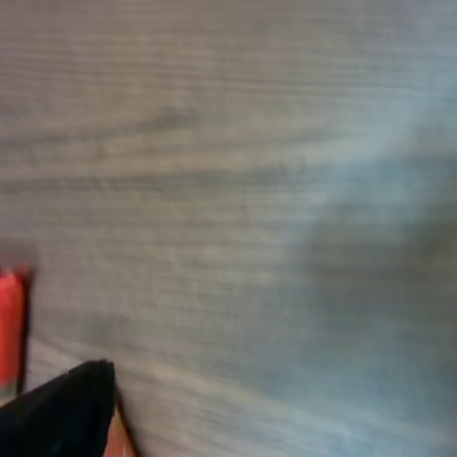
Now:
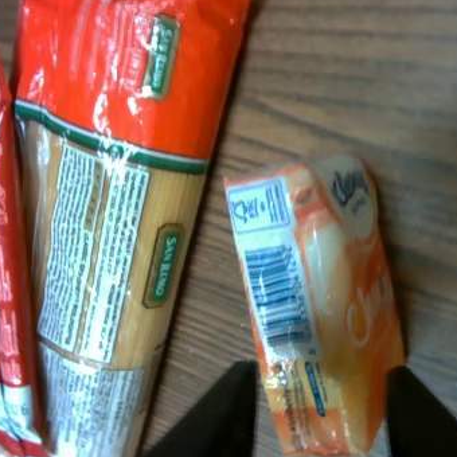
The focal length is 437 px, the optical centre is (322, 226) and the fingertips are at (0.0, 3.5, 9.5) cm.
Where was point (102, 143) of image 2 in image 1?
out of view
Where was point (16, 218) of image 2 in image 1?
out of view
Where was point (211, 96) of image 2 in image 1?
[2, 349]
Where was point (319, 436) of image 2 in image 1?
out of view
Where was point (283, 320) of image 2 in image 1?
out of view
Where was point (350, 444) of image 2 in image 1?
out of view
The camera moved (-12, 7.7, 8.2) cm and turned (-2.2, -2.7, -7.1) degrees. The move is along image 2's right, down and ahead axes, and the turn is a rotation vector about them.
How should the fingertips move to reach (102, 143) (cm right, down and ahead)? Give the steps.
Same point in image 1: out of view, so can't triangulate
Depth: about 14.0 cm
Right of the camera = (x - centre x) * depth / focal length = (102 - 322) * 14.0 / 437 = -7.0 cm
Down from the camera = (y - centre y) * depth / focal length = (143 - 226) * 14.0 / 437 = -2.7 cm
From the fingertips = (right, down, depth) - fingertips = (-7.0, -2.7, 14.0) - (0.0, 3.5, 9.5) = (-7.0, -6.2, 4.5) cm
Between the fingers? no
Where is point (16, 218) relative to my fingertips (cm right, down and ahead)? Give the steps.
Same point in image 1: out of view, so can't triangulate
Depth: about 15.1 cm
Right of the camera = (x - centre x) * depth / focal length = (16 - 322) * 15.1 / 437 = -10.6 cm
Down from the camera = (y - centre y) * depth / focal length = (218 - 226) * 15.1 / 437 = -0.3 cm
From the fingertips = (right, down, depth) - fingertips = (-10.6, -0.3, 15.1) - (0.0, 3.5, 9.5) = (-10.6, -3.8, 5.6) cm
Between the fingers? no
